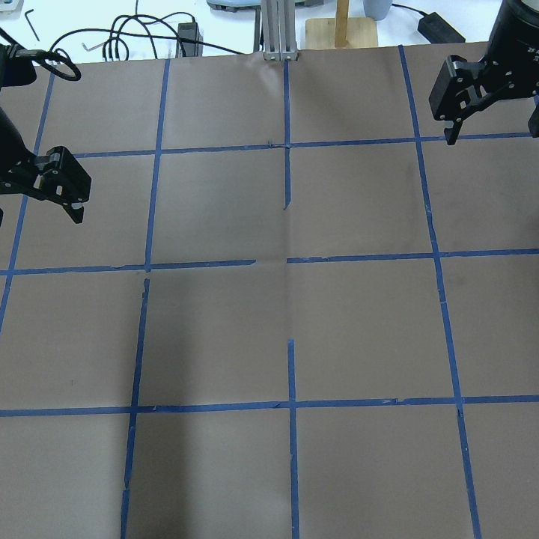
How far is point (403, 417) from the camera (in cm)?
77.0
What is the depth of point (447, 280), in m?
0.854
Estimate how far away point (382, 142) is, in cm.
97.4
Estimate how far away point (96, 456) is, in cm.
77.1
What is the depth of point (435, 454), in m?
0.746
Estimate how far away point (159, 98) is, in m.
1.045
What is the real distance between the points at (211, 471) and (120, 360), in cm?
22.8
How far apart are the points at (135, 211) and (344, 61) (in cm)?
51.4
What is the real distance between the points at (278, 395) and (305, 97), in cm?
58.3
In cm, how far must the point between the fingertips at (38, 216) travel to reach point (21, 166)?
11.1
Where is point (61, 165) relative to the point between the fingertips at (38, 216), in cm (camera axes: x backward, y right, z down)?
9.4, 6.4, -3.9
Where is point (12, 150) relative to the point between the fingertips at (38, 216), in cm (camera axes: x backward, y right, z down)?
12.1, 3.2, -4.7
